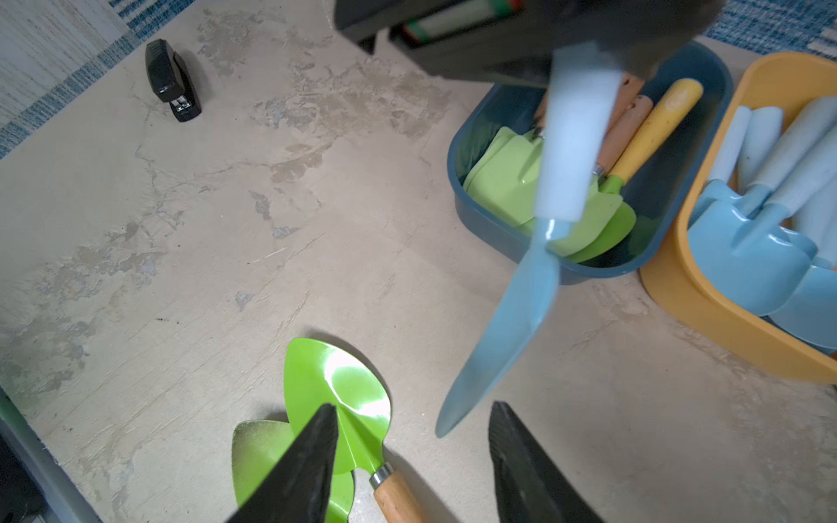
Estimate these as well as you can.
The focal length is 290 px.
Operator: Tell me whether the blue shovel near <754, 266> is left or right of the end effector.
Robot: With the gripper as reference, the blue shovel near <754, 266> sits to the right.
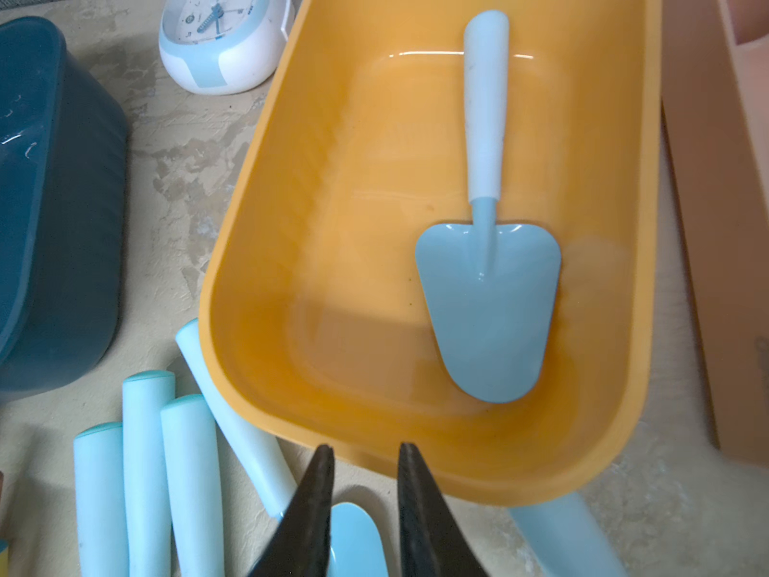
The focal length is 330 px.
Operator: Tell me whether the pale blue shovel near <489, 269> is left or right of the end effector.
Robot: With the gripper as reference, the pale blue shovel near <489, 269> sits to the right.
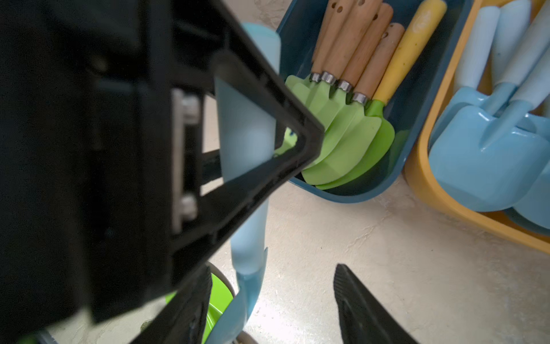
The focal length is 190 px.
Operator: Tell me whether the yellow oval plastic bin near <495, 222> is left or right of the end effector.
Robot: With the gripper as reference, the yellow oval plastic bin near <495, 222> sits to the right.
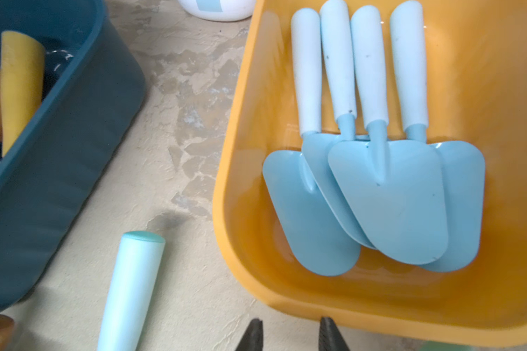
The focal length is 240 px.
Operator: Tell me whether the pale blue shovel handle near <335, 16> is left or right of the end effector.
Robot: With the gripper as reference, the pale blue shovel handle near <335, 16> sits to the right.
